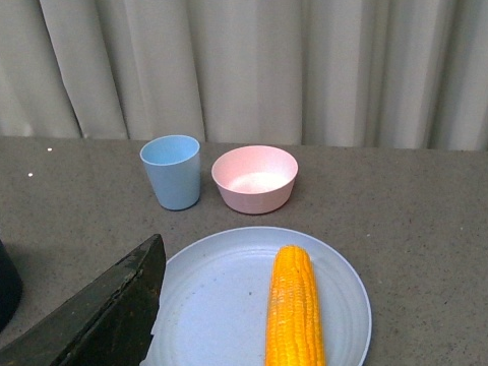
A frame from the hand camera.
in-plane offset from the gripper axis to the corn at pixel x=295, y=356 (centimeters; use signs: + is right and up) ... (-0.4, -22.8)
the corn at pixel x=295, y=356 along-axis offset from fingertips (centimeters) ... 11.9
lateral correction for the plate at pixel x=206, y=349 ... left
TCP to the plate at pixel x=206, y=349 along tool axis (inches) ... 6.1
